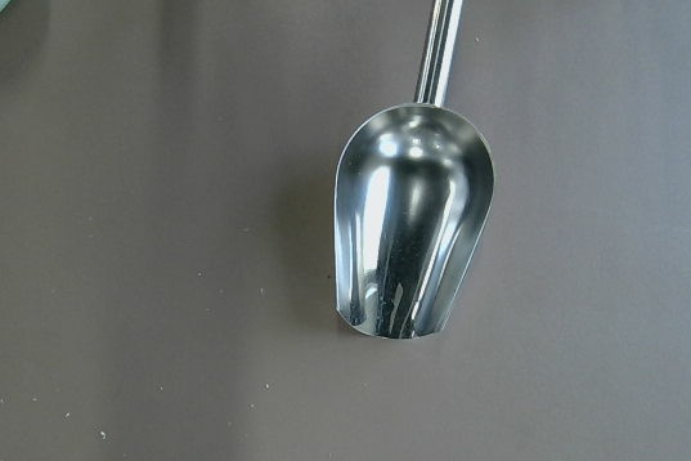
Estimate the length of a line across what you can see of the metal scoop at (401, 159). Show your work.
Real span ≈ 8.9 cm
Endpoints: (341, 159), (490, 159)
Span in pixels = 490 - 341 = 149 px
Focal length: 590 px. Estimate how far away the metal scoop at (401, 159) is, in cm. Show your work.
Depth = focal length * real span / span in pixels = 590 * 8.9 / 149 = 35.2 cm
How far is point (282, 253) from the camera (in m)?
0.40
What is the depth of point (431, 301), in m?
0.37
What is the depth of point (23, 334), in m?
0.40
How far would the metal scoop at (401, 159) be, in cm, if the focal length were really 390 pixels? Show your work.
Depth = focal length * real span / span in pixels = 390 * 8.9 / 149 = 23.3 cm
